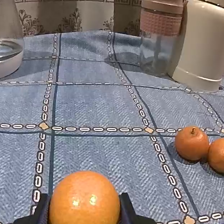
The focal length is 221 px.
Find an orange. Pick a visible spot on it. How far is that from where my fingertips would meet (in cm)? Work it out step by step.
Where the fingertips would meet: pixel (83, 200), depth ~ 13.1 cm
Orange: pixel (84, 211), depth ~ 9.7 cm
Ahead = object depth - fingertip depth = 9.7 - 13.1 = -3.4 cm
Right of the fingertips ~ 0.0 cm
Down from the fingertips ~ -0.3 cm
Distance = sqrt(ahead**2 + right**2 + down**2) = sqrt((-3.4)**2 + 0.0**2 + (-0.3)**2) = 3.4 cm
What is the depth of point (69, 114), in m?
0.28
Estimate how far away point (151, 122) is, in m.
0.28
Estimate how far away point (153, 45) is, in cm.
41.6
